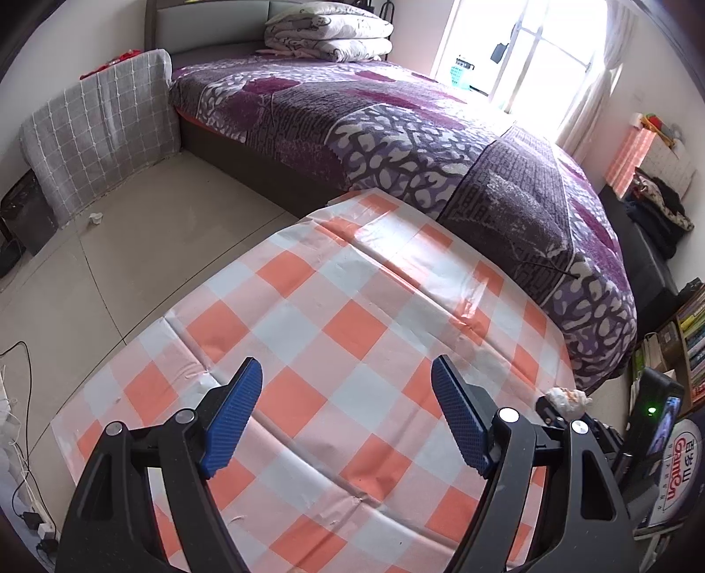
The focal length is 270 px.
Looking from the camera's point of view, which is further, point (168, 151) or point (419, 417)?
point (168, 151)

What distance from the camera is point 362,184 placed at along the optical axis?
0.528 m

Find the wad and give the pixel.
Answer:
(566, 399)

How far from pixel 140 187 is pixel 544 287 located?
4.194 ft

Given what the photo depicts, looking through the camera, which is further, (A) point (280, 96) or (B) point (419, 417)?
(A) point (280, 96)

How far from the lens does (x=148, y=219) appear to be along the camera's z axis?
68.9 cm

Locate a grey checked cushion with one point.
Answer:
(102, 141)

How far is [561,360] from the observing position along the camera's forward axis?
345mm

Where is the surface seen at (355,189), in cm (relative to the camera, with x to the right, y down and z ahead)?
(1.8, -21.7, 54.9)

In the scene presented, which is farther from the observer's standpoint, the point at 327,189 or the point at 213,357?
the point at 327,189

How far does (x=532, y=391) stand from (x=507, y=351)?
0.071m

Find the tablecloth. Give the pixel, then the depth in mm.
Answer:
[353,309], 323 mm

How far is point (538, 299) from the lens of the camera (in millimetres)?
418

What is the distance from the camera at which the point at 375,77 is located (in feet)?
2.989

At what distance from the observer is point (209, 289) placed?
0.302 meters

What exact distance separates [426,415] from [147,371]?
12.28 inches

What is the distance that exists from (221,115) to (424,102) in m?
0.658

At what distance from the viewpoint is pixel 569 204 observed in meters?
0.506

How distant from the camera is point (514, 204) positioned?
0.407 m

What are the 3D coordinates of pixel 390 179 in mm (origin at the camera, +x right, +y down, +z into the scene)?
(84, -216, 488)
